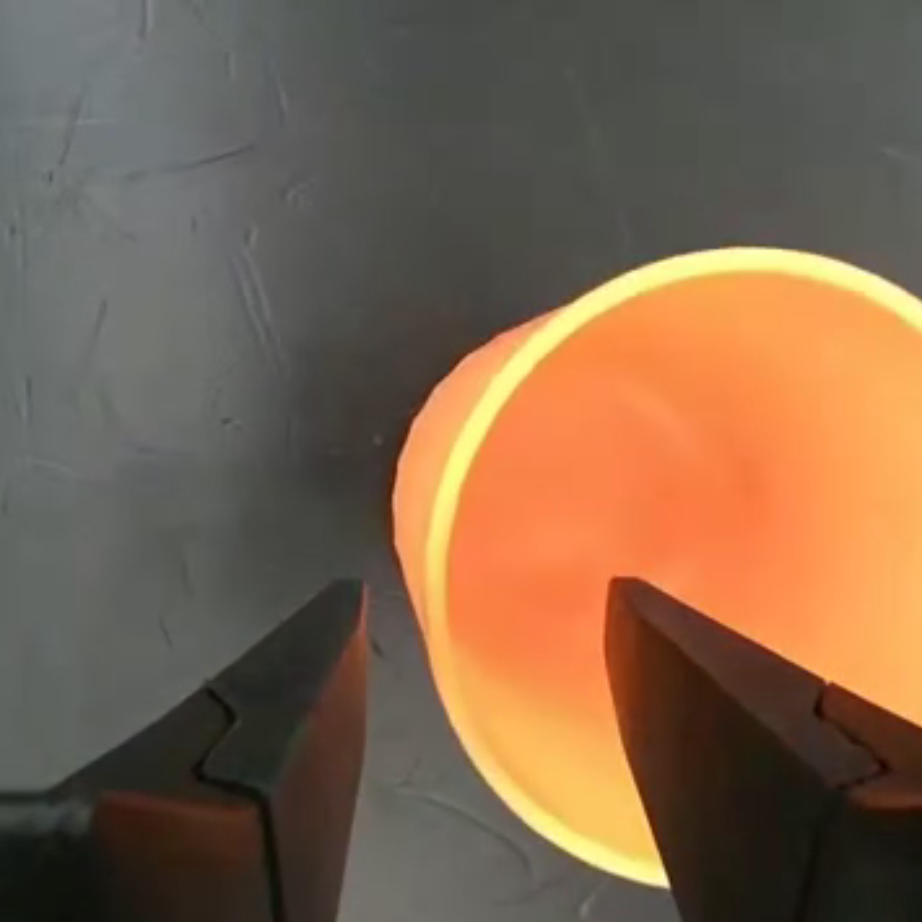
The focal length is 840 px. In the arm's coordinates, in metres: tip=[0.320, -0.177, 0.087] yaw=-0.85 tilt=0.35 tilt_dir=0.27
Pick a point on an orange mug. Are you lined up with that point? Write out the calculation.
Orange mug: pixel (738, 437)
Where the gripper would land: (395, 539)
Offset right in the picture ≈ 0.071 m
Offset up in the picture ≈ 0.024 m
Picture right, in the arm's axes = (cos(yaw), sin(yaw)) = (cos(-0.85), sin(-0.85)) = (0.660, -0.751)
Picture up, in the arm's axes = (-sin(yaw), cos(yaw)) = (0.751, 0.660)
Move = offset right × picture right + offset up × picture up = 0.071 × (0.660, -0.751) + 0.024 × (0.751, 0.660) = (0.065, -0.037) m
Target = tip + move = (0.320, -0.177) + (0.065, -0.037) = (0.385, -0.214) m
Length of the move = √(0.065² + (-0.037)²) = 0.075 m
Lined up (within 0.02 m)? 0.075 ≥ 0.02, so no
